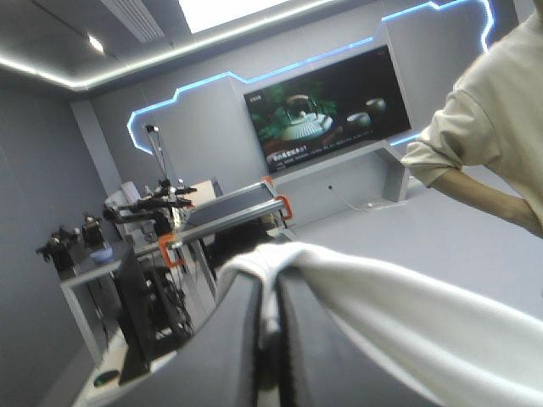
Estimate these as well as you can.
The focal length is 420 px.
Input: The surface at (207, 248) closer than 5m to the lens?
a: Yes
b: No
Output: a: Yes
Input: The surface at (226, 129) closer than 3m to the lens?
a: No
b: Yes
Output: a: No
Input: The surface at (293, 102) closer than 10m to the lens?
a: Yes
b: No
Output: a: Yes
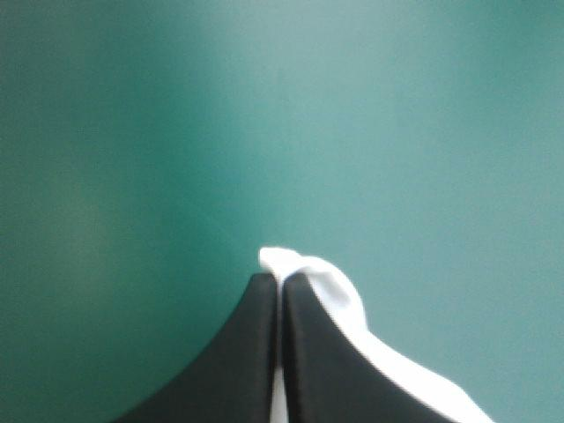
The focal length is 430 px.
Input: The surface at (387, 404) closer than 0.03m to the lens?
a: No
b: Yes
Output: a: No
Input: The surface at (493, 356) closer than 0.3m to the lens?
a: Yes
b: No
Output: a: Yes
Input: The surface at (512, 281) closer than 0.4m to the lens?
a: No
b: Yes
Output: b: Yes
